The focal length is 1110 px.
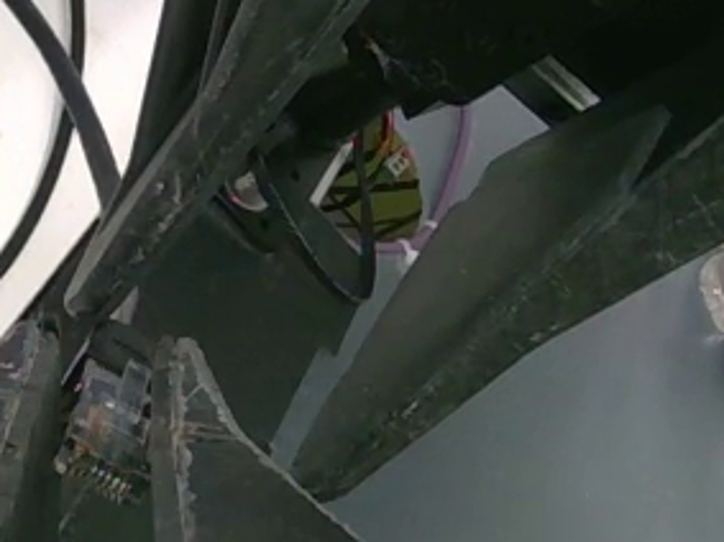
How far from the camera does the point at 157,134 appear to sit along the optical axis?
17.2cm

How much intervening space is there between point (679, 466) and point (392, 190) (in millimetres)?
279

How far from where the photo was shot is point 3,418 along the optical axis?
0.346 feet

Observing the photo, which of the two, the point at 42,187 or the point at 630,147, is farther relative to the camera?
the point at 42,187

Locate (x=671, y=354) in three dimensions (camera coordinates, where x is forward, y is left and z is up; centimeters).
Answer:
(80.1, -20.3, -5.5)

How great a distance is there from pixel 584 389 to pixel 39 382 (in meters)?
0.620

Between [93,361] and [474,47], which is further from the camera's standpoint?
[474,47]

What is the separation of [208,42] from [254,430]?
1.137 ft

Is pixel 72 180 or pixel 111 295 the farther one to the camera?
pixel 72 180

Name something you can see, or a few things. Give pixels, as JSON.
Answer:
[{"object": "clear plug", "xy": [108, 430]}]

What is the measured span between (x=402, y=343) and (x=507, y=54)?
5.0 centimetres

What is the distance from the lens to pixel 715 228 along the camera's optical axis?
0.516ft

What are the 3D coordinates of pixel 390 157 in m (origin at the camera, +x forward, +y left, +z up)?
(0.647, -0.013, 0.065)

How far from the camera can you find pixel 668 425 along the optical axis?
77.1 centimetres

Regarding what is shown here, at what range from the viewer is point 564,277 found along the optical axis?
0.158 metres

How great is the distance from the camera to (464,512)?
599mm

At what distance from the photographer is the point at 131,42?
531 mm

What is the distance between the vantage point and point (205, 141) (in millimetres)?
147
